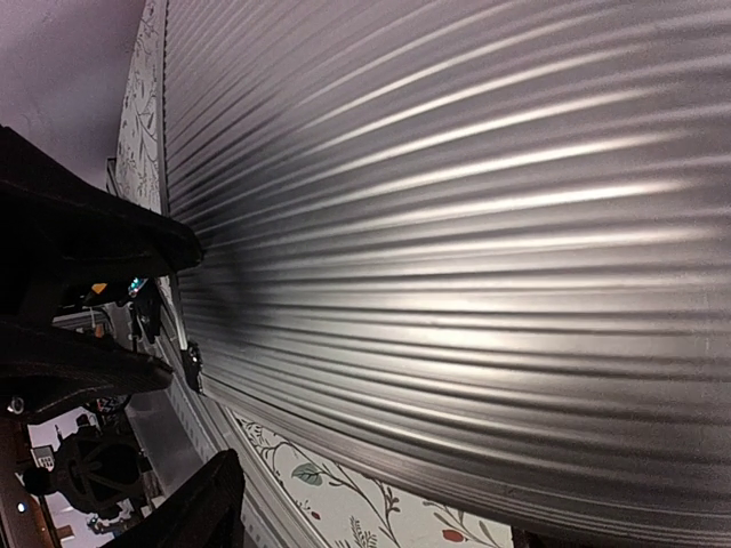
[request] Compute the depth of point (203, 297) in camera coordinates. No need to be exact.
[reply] 10 centimetres.
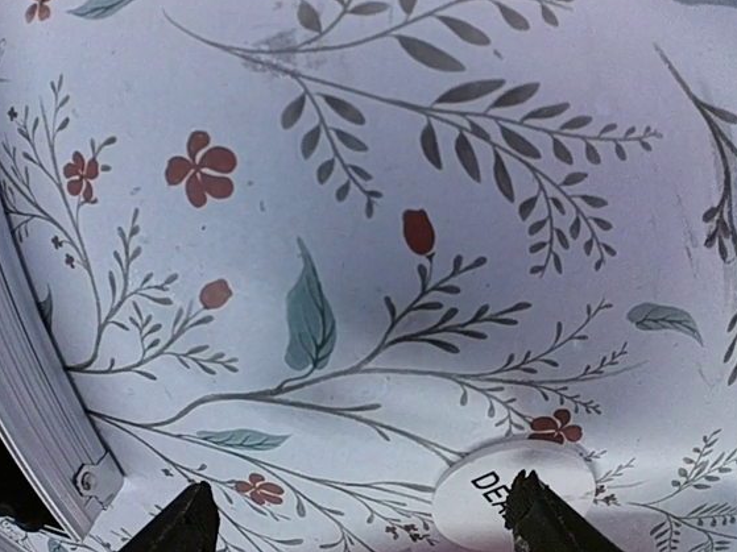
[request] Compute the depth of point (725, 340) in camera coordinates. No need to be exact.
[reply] 9 centimetres.
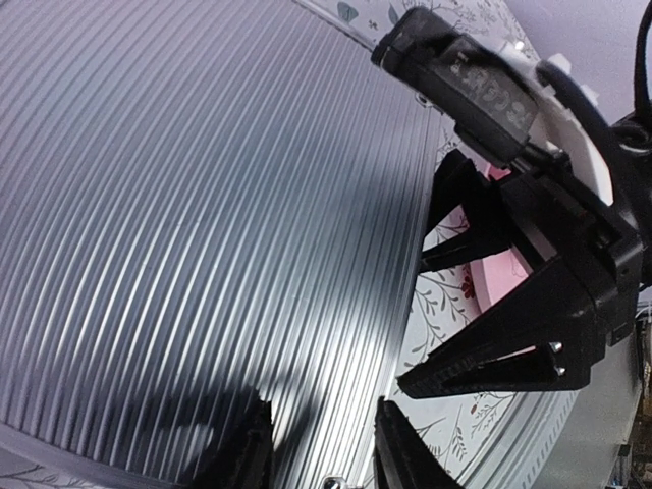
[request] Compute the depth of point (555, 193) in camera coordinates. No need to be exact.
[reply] 11 centimetres.
